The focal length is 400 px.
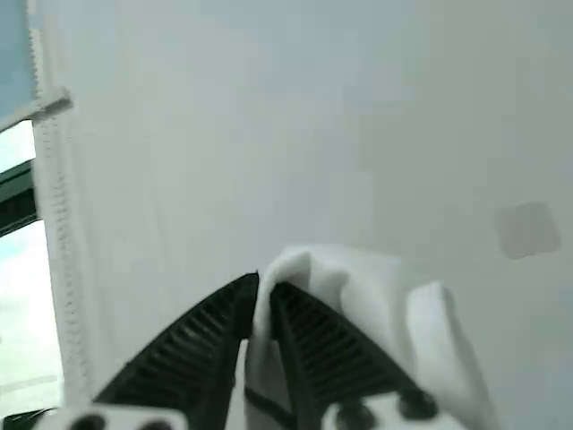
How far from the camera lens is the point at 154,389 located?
0.278 feet

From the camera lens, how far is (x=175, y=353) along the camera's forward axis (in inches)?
3.72

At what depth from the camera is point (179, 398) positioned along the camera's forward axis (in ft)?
0.273

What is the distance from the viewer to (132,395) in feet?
0.269

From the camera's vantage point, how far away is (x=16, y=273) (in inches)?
23.51

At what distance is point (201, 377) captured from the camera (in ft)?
0.294

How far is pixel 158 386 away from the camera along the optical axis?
0.085 metres

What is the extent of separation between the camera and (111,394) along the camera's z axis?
0.270ft
